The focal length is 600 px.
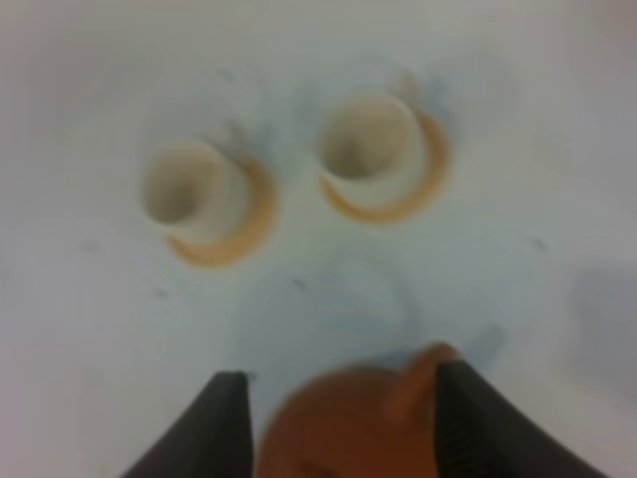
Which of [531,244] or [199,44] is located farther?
[199,44]

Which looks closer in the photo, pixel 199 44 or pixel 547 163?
pixel 547 163

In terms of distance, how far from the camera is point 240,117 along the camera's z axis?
421mm

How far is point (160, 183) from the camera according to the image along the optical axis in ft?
1.201

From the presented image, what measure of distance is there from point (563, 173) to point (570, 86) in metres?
0.058

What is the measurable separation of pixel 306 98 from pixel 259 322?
0.154m

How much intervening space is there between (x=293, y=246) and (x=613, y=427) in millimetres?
192

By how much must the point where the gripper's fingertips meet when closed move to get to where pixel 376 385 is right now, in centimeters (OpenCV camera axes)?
(2.5, 4.1, 17.6)

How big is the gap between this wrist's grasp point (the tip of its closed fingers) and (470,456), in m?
0.033

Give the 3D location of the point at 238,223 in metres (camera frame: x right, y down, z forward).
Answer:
(-0.049, -0.010, 0.360)

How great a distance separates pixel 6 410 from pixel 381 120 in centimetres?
30.6

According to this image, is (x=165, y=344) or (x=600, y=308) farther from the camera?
(x=165, y=344)

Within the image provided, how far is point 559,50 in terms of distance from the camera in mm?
350

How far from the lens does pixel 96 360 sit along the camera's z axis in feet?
1.283

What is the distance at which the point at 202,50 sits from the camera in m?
0.456

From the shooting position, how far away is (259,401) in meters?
0.340

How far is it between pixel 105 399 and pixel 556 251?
0.278 m

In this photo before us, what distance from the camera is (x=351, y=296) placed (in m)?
0.335

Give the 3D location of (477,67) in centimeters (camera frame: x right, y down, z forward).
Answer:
(9.3, -10.3, 36.5)

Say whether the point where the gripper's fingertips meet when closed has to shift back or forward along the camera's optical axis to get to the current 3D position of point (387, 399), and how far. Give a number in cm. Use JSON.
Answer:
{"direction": "forward", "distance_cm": 16.5}

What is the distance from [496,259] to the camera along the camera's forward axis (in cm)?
31.0

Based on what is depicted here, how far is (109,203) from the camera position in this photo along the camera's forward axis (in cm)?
43.7

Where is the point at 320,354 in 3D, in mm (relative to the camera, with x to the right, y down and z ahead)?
(0, 63, 333)

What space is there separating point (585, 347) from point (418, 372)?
7.7cm

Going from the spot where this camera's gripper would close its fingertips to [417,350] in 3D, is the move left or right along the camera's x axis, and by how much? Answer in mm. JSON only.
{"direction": "right", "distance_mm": 47}
